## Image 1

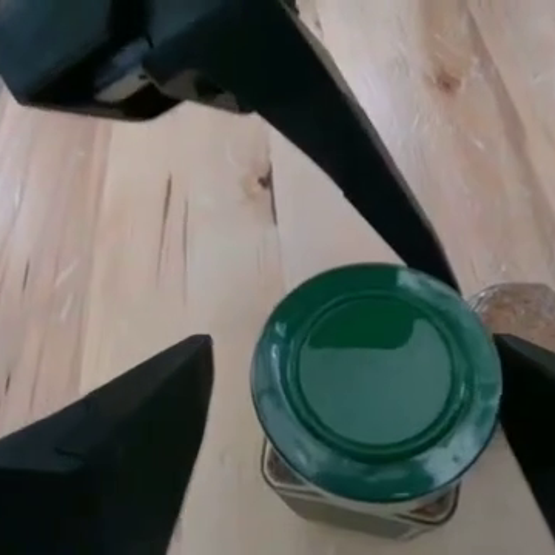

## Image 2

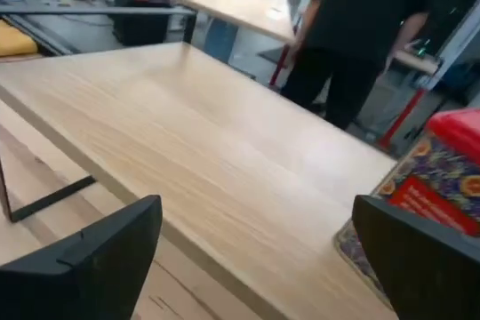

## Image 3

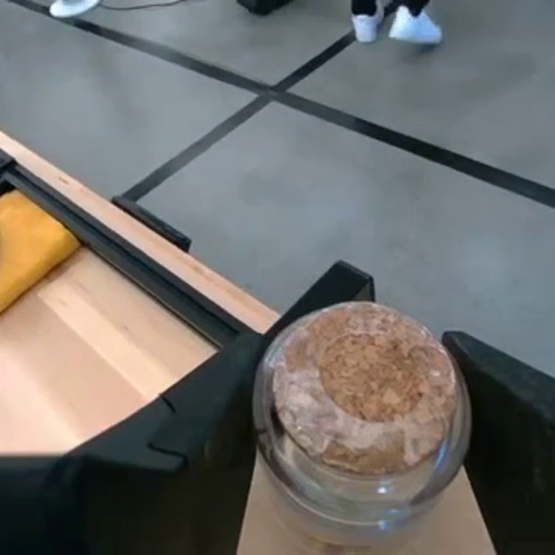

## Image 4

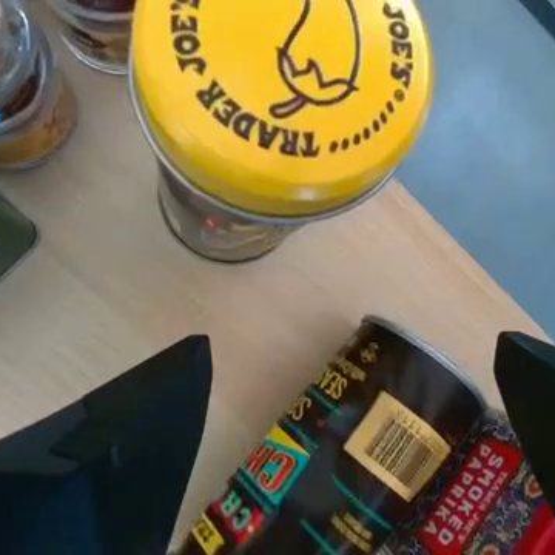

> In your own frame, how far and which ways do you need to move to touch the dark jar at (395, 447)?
right by 1.4cm, down by 4.1cm, forward by 2.2cm
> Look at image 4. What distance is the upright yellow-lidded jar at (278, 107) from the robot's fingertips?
roughly 5.8cm
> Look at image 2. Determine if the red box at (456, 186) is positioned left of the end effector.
no
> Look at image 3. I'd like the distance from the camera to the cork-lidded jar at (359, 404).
roughly 7.8cm
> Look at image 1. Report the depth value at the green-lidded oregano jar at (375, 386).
roughly 8.9cm
